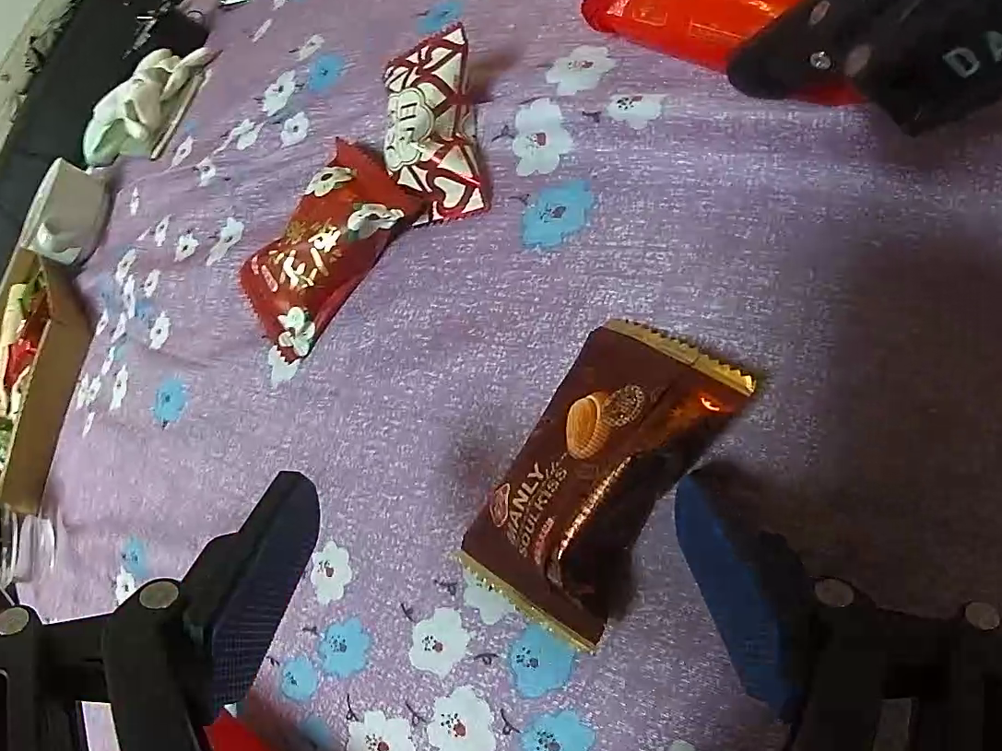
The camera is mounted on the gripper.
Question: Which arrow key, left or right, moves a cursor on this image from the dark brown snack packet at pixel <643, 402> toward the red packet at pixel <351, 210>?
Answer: left

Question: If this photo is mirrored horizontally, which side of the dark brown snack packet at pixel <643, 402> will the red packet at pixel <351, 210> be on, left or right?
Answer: right

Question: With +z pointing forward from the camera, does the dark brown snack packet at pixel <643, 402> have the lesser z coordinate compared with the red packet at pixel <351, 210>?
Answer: yes

